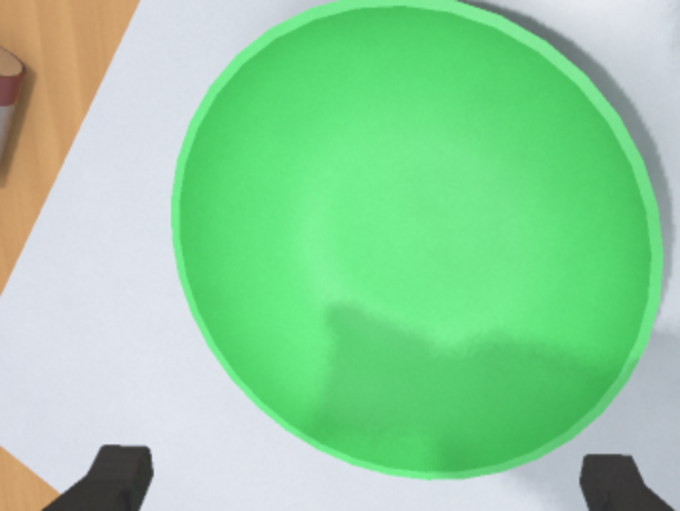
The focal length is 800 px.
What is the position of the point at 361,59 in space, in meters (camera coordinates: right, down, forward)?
(0.007, -0.057, 0.242)

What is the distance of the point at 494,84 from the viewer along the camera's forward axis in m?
0.233

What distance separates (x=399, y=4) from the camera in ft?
0.692

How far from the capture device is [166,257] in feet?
1.014

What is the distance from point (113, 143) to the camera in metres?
0.300

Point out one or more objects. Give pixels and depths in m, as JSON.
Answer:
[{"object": "bowl", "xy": [416, 236], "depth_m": 0.266}]

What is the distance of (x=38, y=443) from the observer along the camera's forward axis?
0.369 m

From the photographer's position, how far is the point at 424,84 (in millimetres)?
245

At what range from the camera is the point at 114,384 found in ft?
1.116

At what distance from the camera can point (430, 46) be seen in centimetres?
23.2

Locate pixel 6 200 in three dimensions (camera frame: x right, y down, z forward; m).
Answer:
(-0.132, -0.021, 0.327)
